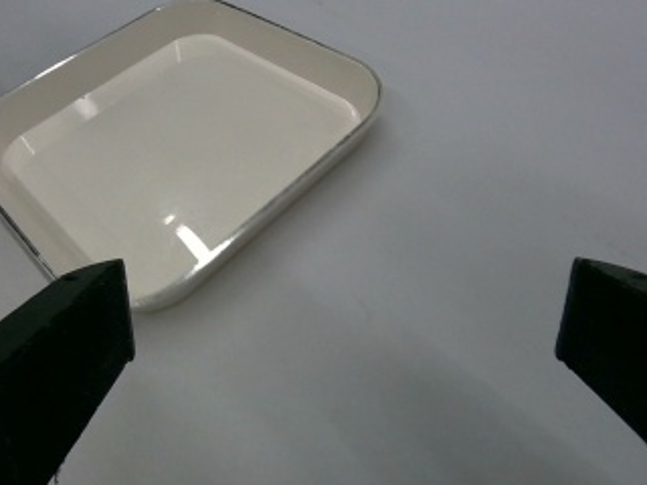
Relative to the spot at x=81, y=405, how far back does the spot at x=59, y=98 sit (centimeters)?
14.5 centimeters
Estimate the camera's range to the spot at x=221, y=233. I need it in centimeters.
16.7 centimeters
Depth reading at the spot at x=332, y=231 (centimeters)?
16.8 centimeters
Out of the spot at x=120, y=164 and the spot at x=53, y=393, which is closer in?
the spot at x=53, y=393
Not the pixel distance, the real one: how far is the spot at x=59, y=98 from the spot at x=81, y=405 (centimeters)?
20.1 centimeters
